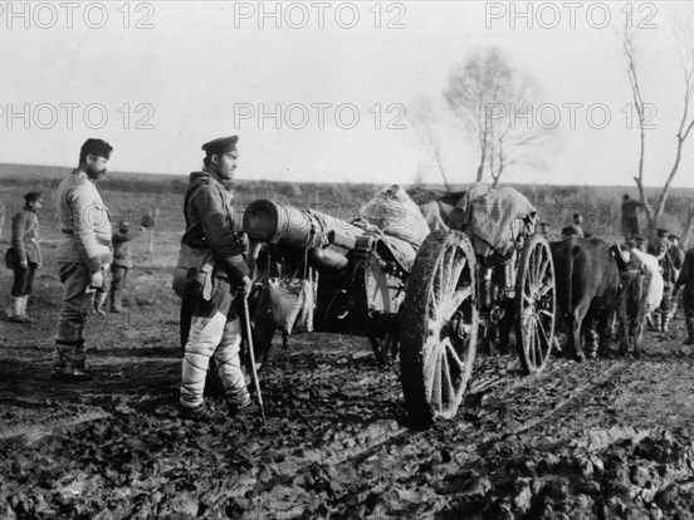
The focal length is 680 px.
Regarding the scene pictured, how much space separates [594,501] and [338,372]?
3.64 meters

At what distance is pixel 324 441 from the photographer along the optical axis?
13.7 feet

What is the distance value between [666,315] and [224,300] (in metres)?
10.6

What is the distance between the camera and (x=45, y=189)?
28014mm

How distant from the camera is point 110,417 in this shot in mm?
4492

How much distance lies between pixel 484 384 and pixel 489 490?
3054 millimetres

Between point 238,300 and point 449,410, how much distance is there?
5.54 feet

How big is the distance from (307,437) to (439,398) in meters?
1.03

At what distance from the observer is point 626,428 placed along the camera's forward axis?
480 cm

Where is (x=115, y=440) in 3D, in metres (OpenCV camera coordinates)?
(-1.36, 1.06, 4.01)

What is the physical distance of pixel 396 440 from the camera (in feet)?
14.2

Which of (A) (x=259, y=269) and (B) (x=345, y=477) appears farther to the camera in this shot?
(A) (x=259, y=269)

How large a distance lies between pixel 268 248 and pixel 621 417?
3.09 m

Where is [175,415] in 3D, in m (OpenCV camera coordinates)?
(-1.15, 1.05, 4.60)

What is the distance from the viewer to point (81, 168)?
5697mm

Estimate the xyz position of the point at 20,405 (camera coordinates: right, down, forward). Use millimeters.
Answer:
(-2236, 996, 4706)

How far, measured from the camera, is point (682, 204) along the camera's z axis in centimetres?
3317

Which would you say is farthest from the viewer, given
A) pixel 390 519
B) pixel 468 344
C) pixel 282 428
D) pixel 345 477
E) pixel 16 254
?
pixel 16 254

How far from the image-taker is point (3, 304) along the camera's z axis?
10895 mm

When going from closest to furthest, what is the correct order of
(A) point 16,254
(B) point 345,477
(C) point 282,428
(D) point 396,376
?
(B) point 345,477
(C) point 282,428
(D) point 396,376
(A) point 16,254

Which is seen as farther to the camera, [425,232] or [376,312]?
[425,232]

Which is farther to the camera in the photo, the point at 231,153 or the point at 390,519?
the point at 231,153

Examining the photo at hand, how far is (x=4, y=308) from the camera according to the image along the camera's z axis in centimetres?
1062
